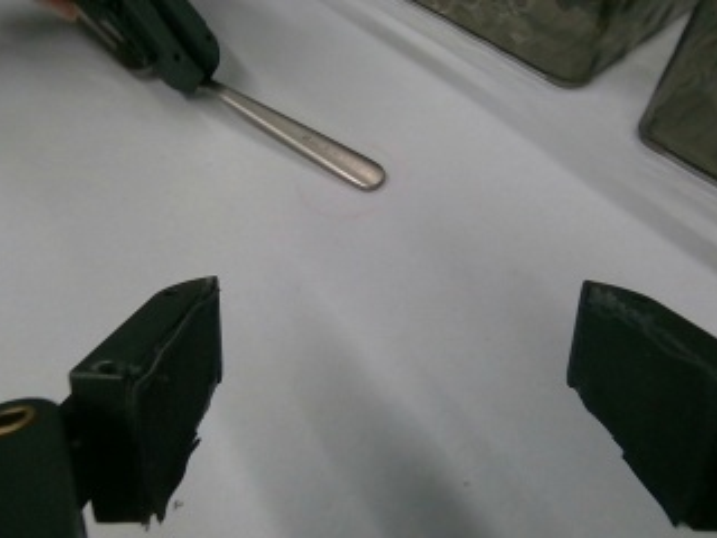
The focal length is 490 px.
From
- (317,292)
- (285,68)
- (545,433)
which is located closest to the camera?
(545,433)

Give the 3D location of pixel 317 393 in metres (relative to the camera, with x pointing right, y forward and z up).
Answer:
(-0.012, 0.145, -0.037)

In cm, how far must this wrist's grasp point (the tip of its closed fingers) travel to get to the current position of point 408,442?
4.8

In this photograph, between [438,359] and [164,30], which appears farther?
[164,30]

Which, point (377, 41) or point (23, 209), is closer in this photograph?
point (23, 209)

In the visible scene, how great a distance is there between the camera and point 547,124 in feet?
0.636

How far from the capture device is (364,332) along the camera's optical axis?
0.507 feet

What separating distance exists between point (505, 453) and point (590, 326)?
0.056 metres

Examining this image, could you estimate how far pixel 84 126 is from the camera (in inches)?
8.89

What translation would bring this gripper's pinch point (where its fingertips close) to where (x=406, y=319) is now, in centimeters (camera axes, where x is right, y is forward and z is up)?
(0.9, 4.3, -1.0)

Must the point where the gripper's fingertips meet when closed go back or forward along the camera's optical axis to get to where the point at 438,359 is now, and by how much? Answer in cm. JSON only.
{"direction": "forward", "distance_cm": 3.5}

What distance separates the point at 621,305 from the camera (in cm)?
8.4

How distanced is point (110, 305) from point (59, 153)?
95 mm

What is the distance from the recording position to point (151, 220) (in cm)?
19.0

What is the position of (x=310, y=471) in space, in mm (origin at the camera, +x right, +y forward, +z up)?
(-13, 134, -56)

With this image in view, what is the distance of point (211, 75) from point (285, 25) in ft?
0.202

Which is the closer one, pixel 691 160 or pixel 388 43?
pixel 691 160

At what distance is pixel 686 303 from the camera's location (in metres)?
0.149

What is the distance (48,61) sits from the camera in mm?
260

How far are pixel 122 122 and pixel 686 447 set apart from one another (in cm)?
24.0

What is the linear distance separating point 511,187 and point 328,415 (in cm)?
10.4

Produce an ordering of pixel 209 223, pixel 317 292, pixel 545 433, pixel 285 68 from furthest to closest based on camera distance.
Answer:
pixel 285 68, pixel 209 223, pixel 317 292, pixel 545 433

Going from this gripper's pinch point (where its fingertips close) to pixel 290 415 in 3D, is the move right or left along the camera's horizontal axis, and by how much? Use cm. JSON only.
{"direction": "left", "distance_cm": 2.6}

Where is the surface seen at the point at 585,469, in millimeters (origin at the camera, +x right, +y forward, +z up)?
(59, 127, -52)

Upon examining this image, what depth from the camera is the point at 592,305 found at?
91 millimetres

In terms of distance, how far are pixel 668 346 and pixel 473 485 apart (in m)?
0.073

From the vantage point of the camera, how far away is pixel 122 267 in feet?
0.586
